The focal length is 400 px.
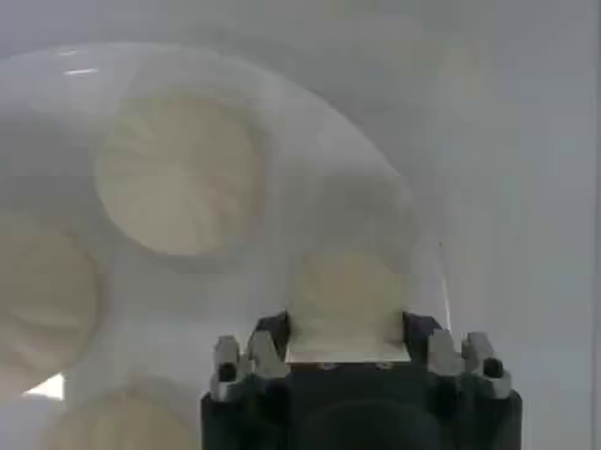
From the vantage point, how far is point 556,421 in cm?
28.0

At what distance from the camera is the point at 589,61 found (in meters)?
0.303

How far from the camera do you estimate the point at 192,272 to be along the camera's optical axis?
21.3 centimetres

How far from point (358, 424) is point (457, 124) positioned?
0.224 meters

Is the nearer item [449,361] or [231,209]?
[449,361]

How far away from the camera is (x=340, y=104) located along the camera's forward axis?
0.245 metres

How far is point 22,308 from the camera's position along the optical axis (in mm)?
190

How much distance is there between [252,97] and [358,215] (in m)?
0.085

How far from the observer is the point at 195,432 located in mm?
206

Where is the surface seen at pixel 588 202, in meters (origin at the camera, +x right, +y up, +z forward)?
(0.226, 0.018, 0.297)

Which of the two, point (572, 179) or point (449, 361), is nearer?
point (449, 361)

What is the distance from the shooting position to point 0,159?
18.7cm

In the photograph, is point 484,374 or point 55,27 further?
point 55,27

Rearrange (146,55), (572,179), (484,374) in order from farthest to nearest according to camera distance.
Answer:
1. (572,179)
2. (146,55)
3. (484,374)

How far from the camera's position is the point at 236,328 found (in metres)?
0.217

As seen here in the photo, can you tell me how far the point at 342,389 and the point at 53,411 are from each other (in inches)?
6.07

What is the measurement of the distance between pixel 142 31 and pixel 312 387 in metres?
0.200

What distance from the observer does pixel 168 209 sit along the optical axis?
208mm

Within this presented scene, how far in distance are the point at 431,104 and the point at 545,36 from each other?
0.122 meters

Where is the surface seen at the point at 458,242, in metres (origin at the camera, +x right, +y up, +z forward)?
(0.107, -0.012, 0.262)

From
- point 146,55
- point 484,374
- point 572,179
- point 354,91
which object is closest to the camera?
point 484,374

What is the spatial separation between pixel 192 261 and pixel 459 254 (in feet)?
0.559

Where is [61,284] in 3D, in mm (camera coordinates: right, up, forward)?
(-113, -28, 195)
